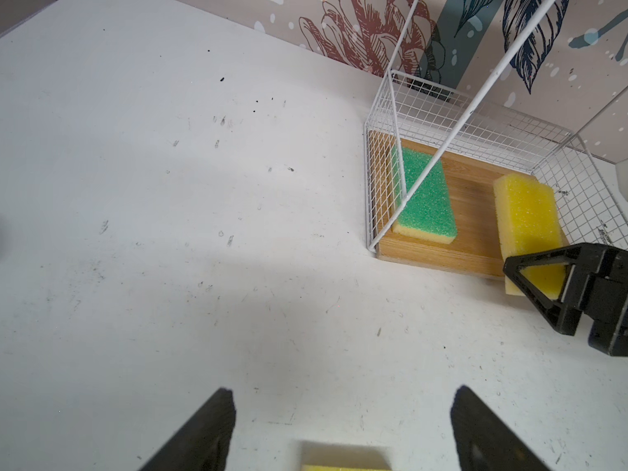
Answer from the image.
Q1. If the goal is to get the green sponge at (426, 221) nearer the photo's vertical midline, should I tap its left or right side?
A. left B. right
A1. B. right

Q2. To group a napkin with the yellow sponge at (528, 225), which side of the photo, right or left, should it be placed on?
A. right B. left
A2. A. right

Q3. Which side of the green sponge at (426, 221) would you tap to send it away from the middle of the picture, left or right?
A. left B. right
A3. A. left

